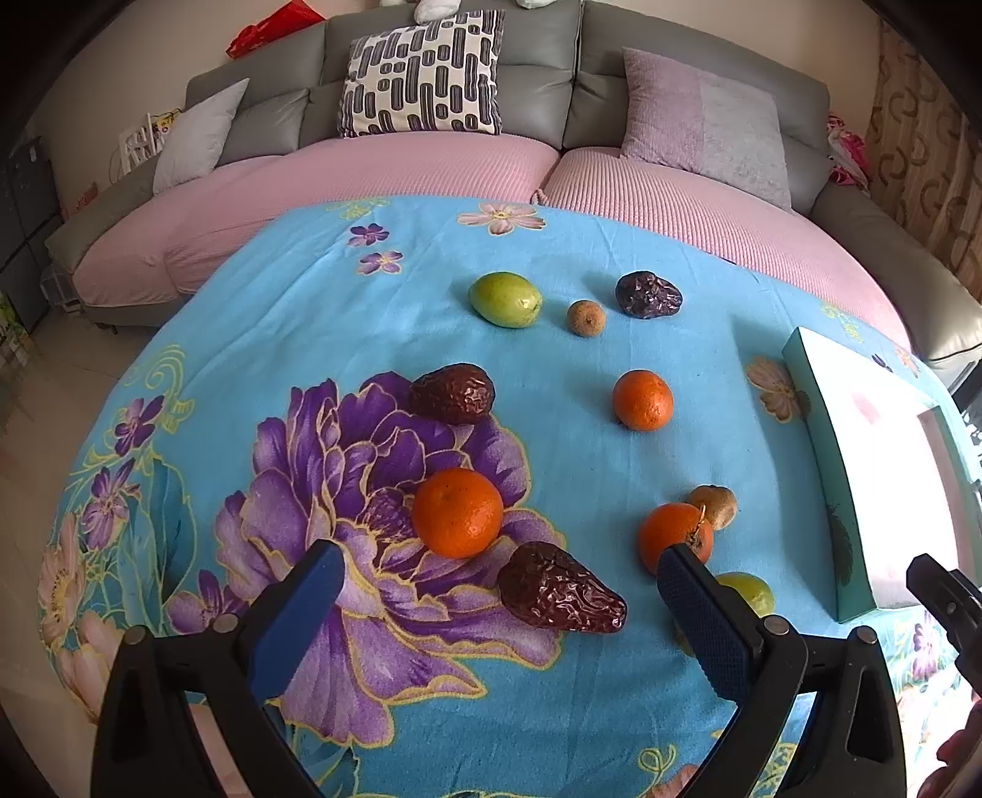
How do the dark date at (649, 295) and the wrinkled brown date at (556, 596) compare, which is closer to the camera? -> the wrinkled brown date
gripper aperture needed for the small round brown fruit at (587, 318)? -> approximately 2.7 cm
Next, the distance between the dark date at (649, 295) and the green mango-like fruit at (505, 299). -> approximately 10.5 cm
Compute the depth of the small round brown fruit at (587, 318) in camera coordinates. -> approximately 23.8 cm
Estimate how far from the lens the green mango-like fruit at (505, 299) is. -> approximately 23.5 cm
